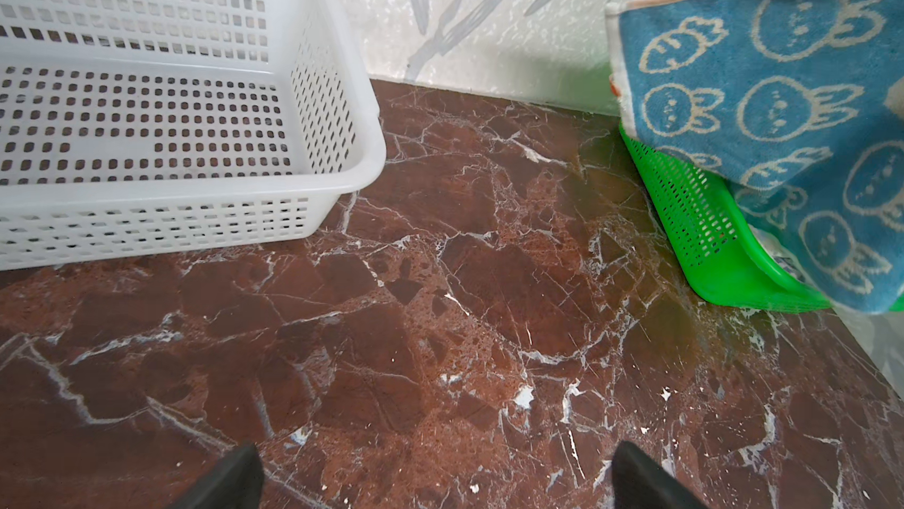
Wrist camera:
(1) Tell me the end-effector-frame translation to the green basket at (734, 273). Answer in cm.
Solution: 32.1 cm to the right, 9.5 cm down, 27.0 cm forward
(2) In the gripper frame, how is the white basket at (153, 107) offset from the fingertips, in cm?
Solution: 23.8 cm to the left, 6.0 cm up, 26.8 cm forward
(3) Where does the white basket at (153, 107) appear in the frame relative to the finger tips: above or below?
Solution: Above
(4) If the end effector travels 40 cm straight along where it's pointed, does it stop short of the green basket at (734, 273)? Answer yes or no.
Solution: No
